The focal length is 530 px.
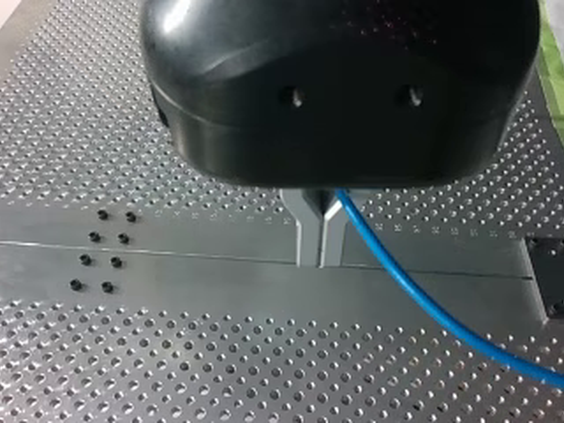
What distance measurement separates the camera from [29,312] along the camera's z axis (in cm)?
49.2

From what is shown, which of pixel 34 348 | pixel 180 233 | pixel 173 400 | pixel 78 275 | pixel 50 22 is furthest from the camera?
pixel 50 22

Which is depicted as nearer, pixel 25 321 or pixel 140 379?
pixel 140 379

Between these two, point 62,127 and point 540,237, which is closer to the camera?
point 540,237

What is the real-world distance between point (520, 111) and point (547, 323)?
1.060 feet

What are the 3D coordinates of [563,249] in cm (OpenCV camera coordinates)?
(28.9, 3.9, 55.3)

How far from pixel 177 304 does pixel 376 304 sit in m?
0.189

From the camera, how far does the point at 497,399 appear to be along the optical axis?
0.451 m

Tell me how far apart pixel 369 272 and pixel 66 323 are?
29.1 cm

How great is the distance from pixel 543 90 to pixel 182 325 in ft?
1.917

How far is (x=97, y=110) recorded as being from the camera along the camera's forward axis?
695mm

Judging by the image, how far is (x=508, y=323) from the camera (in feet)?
1.634

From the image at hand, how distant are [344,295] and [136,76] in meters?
0.438

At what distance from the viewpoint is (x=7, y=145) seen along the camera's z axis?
2.118 feet

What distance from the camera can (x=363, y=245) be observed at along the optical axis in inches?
21.87

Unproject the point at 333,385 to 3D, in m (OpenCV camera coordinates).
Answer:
(0.044, 0.149, 0.454)

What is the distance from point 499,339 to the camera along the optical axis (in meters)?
0.488

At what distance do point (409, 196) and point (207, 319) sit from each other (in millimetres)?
268

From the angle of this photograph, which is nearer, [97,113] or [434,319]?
[434,319]

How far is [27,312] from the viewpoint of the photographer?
1.615 ft

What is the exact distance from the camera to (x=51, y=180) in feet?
1.995

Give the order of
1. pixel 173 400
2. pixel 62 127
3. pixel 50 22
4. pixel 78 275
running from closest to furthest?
pixel 173 400, pixel 78 275, pixel 62 127, pixel 50 22

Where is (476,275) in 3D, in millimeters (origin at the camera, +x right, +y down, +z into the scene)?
(194, 64, 533)
